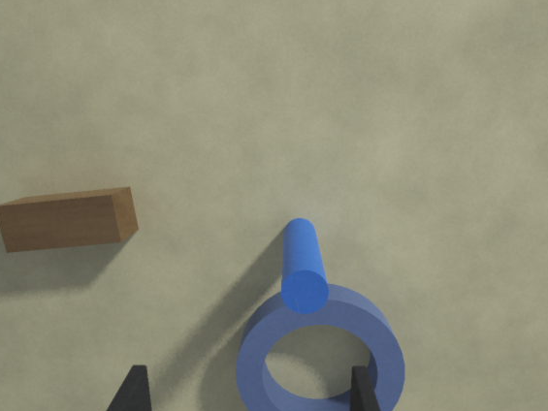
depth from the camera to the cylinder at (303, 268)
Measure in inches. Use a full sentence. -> The cylinder at (303, 268) has a depth from the camera of 6.6 inches.
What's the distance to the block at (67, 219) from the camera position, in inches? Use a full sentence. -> In this image, the depth of the block at (67, 219) is roughly 9.0 inches.
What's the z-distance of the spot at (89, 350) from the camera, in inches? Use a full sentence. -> The spot at (89, 350) is at a depth of 11.0 inches.
